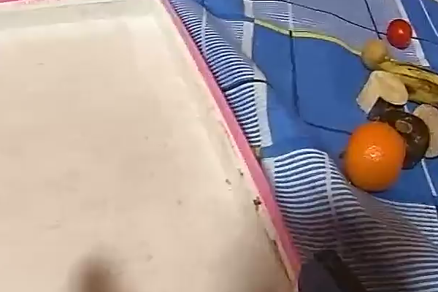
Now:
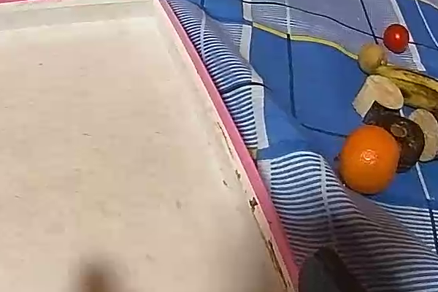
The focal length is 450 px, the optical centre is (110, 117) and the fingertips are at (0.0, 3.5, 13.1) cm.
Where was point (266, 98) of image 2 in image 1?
[269, 95]
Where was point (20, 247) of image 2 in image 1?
[18, 249]
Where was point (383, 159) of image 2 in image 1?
[388, 155]
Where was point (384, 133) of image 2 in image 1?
[389, 129]
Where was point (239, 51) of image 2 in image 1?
[241, 48]
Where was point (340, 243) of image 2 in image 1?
[345, 242]
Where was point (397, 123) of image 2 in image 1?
[402, 119]
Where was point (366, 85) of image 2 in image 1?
[369, 81]
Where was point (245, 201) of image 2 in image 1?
[248, 200]
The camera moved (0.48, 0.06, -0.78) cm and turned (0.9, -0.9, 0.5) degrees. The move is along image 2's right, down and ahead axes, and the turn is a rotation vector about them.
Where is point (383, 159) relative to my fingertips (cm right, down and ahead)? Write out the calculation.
In image 1: (388, 155)
Lens distortion: too large to triangulate
Depth ≈ 21.6 cm
Right of the camera ≈ 15.1 cm
Down from the camera ≈ 2.3 cm
From the fingertips = (right, down, depth) - fingertips = (15.1, 2.3, 21.6) - (0.0, 3.5, 13.1) = (15.1, -1.2, 8.5) cm
Would closing now pinch that exact spot? no
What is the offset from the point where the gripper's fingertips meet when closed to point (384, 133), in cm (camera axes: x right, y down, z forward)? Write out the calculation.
In image 1: (389, 129)
Lens distortion: too large to triangulate
Depth ≈ 22.1 cm
Right of the camera ≈ 15.5 cm
Down from the camera ≈ 0.9 cm
From the fingertips = (right, down, depth) - fingertips = (15.5, 0.9, 22.1) - (0.0, 3.5, 13.1) = (15.5, -2.6, 9.0) cm
Would closing now pinch that exact spot? no
